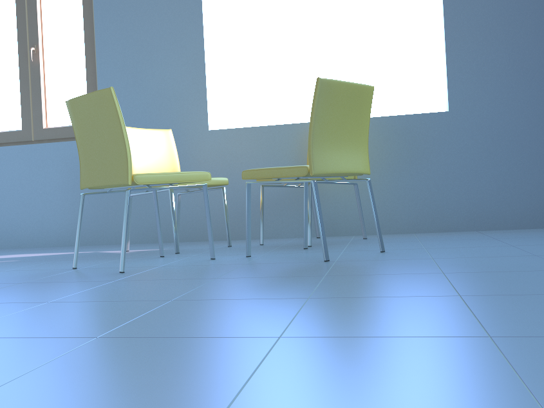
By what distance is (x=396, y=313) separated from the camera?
1.17 m

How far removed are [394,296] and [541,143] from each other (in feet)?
7.70

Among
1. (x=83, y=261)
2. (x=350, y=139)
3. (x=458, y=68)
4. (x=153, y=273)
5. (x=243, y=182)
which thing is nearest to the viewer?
(x=153, y=273)

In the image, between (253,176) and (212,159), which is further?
(212,159)

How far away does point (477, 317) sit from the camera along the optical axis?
1.10 m

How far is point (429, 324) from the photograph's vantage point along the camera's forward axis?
1.06 meters

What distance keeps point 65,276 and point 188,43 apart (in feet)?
6.69

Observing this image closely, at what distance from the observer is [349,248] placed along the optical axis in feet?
8.70

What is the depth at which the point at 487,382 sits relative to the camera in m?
0.73

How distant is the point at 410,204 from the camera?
3.42 meters

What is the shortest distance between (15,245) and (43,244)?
21cm

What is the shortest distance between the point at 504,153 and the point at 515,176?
148mm

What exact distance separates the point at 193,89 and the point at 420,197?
5.18 ft

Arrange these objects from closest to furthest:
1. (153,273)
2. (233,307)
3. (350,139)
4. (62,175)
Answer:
(233,307), (153,273), (350,139), (62,175)

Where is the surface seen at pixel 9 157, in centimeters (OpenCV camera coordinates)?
(-182, -32, 394)

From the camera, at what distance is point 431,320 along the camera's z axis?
1087 millimetres

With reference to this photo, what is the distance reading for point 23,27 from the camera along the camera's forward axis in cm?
396

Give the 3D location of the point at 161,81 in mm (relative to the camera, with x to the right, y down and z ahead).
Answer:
(-719, -800, 3710)

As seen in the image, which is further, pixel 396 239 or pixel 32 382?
pixel 396 239

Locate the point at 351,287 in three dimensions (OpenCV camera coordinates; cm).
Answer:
(21, 22, 152)

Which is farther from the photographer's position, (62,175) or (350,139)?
(62,175)

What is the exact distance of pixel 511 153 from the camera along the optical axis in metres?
3.30

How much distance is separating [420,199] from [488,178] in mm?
403
